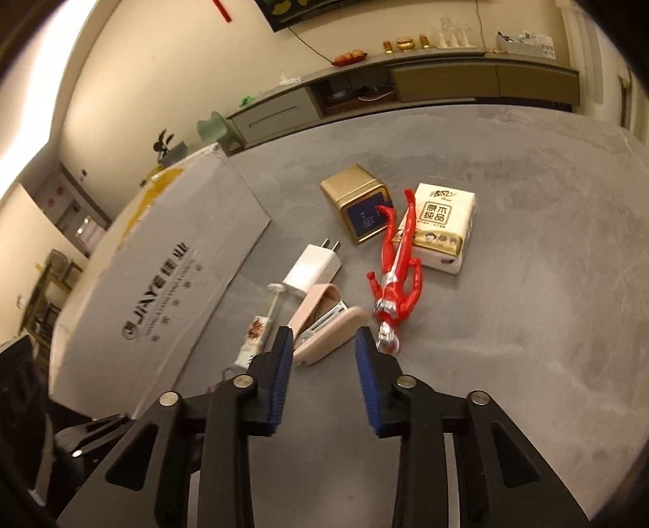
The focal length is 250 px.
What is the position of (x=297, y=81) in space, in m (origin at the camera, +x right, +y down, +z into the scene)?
(-0.157, -1.195, 1.261)

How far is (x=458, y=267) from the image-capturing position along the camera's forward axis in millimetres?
166

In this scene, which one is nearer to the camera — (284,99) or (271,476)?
(271,476)

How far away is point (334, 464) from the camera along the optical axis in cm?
12.6

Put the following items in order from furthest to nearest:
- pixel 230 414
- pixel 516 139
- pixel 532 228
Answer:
1. pixel 516 139
2. pixel 532 228
3. pixel 230 414

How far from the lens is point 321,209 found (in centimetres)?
28.5

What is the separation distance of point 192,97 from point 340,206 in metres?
2.31

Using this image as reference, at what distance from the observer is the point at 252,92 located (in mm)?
1530

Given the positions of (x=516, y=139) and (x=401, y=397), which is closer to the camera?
(x=401, y=397)

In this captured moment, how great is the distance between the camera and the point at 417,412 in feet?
0.20

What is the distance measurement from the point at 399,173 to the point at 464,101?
4.049 ft

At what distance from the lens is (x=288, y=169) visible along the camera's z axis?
392 mm

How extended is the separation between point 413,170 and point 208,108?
2.20 metres

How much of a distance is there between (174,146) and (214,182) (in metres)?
2.64

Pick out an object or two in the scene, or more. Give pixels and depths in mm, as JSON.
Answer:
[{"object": "white cardboard box", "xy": [162, 284], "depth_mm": 192}, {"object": "tissue pack", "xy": [444, 227], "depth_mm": 170}, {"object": "white charger", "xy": [312, 267], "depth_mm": 206}, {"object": "long sideboard", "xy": [405, 85], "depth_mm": 1000}, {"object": "small white tube", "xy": [259, 332], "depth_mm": 201}, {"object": "gold tin", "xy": [357, 200], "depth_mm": 199}]

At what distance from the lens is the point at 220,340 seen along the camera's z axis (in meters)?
0.23

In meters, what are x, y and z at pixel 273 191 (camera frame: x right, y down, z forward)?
(-0.074, -0.117, 0.361)

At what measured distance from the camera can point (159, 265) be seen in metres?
0.19
